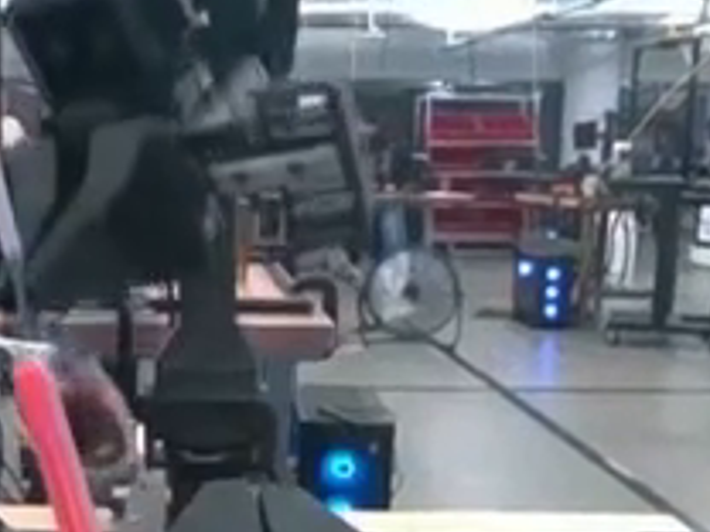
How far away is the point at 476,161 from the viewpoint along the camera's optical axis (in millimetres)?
4542

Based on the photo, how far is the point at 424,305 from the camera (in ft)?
13.544

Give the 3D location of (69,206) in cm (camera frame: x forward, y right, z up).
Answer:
(37.9, -10.1, 2.2)

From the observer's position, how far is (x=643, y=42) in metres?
4.603

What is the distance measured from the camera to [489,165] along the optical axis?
4.549 metres

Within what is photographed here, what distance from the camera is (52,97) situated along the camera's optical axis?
412 millimetres

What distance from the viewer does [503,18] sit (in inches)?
177.50

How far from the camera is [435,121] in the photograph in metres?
4.512

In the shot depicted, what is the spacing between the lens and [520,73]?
4.629 metres

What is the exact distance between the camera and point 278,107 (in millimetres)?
404
